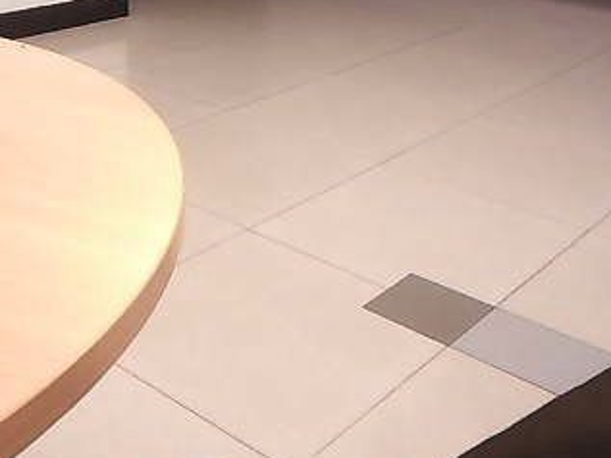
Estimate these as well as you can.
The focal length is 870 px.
By how much does the camera's distance to pixel column 110, row 50 exceed its distance to pixel column 386, row 129? A rough figure will do. Answer: 0.6 m
In this picture, how far from the camera is pixel column 413, row 22? A rough figure will do. Answer: 4.3 m
Find the depth of pixel column 538, row 341. A rough figure will do. Answer: 1.9 m
How far does pixel column 573, row 70 lie from the point of view of this shot? A rough figure will do. Answer: 3.7 m
depth of pixel column 498, row 272
A rough figure will do. Answer: 2.2 m
How far from the camera would you say pixel column 322, row 291 is? A rough figure will do. Answer: 2.0 m
